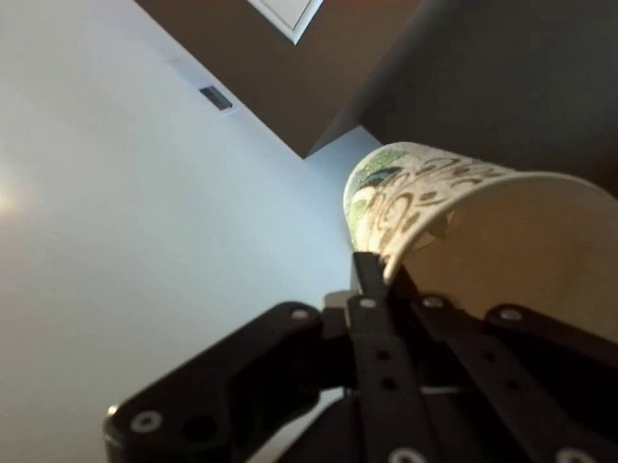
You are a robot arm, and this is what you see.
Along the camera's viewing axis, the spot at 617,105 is 2.40 meters out.
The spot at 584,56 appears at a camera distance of 2.33 meters.
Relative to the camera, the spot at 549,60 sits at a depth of 2.38 meters.
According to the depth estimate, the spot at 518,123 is 2.55 meters from the camera.
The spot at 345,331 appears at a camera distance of 0.12 meters.
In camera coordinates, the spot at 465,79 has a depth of 2.53 meters.
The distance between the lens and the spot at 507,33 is 2.38 meters.
